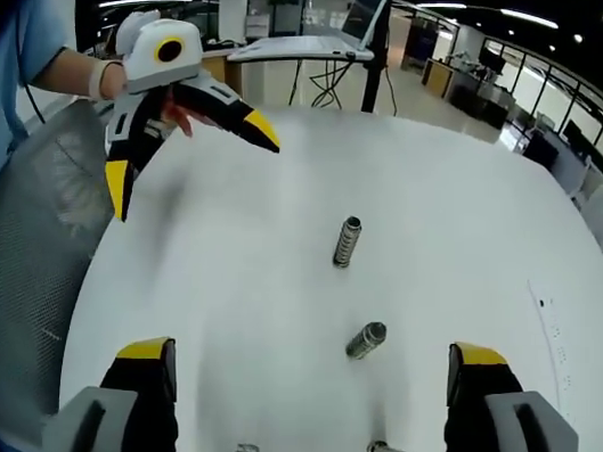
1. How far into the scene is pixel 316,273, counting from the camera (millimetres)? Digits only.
219
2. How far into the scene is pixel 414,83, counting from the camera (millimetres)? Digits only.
4009
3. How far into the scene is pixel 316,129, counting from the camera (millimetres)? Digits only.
420
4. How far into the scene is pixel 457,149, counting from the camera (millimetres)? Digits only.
441
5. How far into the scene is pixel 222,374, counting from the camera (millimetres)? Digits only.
152
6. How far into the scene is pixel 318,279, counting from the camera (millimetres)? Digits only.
215
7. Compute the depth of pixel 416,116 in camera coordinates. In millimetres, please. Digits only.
2621
